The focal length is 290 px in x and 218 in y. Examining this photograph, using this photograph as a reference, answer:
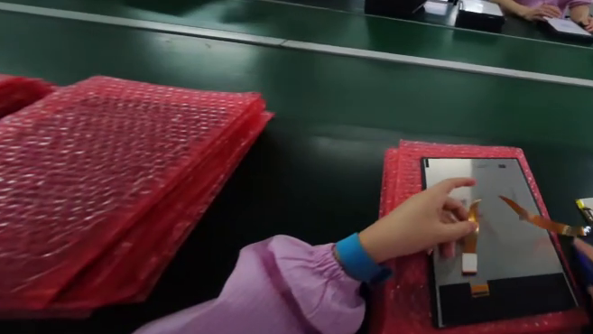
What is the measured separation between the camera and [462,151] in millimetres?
383

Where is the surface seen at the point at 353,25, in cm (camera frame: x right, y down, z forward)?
(18.0, -79.7, 122.8)

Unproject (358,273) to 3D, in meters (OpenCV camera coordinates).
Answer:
(0.050, 0.121, 0.279)

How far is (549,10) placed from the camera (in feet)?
2.193

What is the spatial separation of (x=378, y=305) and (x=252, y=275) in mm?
114

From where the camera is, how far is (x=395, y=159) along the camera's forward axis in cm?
40.5

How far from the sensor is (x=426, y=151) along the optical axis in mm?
395

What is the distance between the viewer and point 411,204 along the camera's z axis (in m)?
0.279

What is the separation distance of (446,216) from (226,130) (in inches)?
11.35

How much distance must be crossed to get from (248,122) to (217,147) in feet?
0.178

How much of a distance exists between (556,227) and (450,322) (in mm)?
154

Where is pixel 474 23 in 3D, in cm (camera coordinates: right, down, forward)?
(50.9, -62.6, 76.2)

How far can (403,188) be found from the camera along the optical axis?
36.8cm

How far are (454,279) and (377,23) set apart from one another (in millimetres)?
999

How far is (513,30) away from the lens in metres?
0.896

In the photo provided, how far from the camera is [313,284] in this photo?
0.269 meters

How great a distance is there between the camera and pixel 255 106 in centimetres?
44.8
